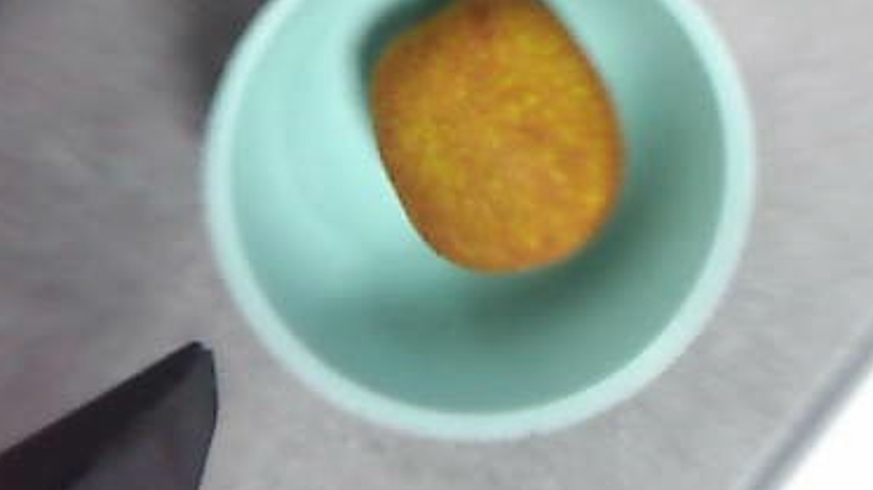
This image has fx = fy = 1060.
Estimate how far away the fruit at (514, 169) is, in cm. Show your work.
Real span ≈ 6.7 cm
Edge pixels: (436, 12), (559, 258)
Span in pixels = sqrt((559 - 436)^2 + (258 - 12)^2) = 275 px
Depth = focal length * real span / span in pixels = 1060 * 6.7 / 275 = 25.8 cm
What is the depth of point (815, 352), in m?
0.312
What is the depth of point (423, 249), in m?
0.289
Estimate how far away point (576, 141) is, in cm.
25.4
